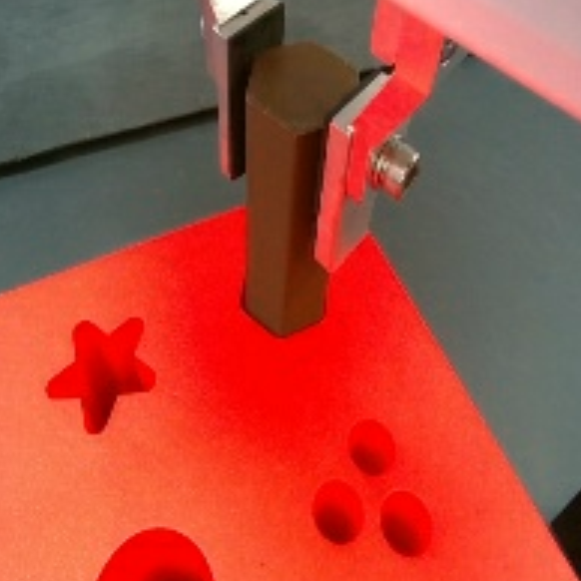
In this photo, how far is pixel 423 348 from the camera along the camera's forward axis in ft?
0.565

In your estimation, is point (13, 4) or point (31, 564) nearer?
point (31, 564)

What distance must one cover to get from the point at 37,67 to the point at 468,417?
0.287m

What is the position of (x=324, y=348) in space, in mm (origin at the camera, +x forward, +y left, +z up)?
(172, -12, -16)

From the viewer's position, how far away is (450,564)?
13.6 centimetres

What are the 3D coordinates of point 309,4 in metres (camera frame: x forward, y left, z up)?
(0.332, -0.014, 0.152)

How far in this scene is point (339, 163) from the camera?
4.42 inches

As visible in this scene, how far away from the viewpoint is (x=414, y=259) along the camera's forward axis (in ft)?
0.865

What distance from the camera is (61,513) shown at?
5.35 inches

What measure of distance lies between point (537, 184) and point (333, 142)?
23.7 centimetres

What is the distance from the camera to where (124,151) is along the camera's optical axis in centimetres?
30.3

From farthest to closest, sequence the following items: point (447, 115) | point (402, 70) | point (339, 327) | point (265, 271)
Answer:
point (447, 115)
point (339, 327)
point (265, 271)
point (402, 70)

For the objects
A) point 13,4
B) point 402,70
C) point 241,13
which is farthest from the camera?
point 13,4

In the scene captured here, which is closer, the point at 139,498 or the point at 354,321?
the point at 139,498

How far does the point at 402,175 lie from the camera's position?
0.108 meters

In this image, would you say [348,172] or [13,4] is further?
[13,4]

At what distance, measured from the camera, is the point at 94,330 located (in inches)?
6.77

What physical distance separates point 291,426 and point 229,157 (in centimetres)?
6.8

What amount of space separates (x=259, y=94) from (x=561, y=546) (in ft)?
0.572

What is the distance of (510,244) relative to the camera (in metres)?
0.272

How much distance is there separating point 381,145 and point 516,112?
27.8cm

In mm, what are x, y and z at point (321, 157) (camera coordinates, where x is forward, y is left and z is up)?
(123, -8, 26)

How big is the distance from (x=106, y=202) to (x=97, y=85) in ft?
0.207
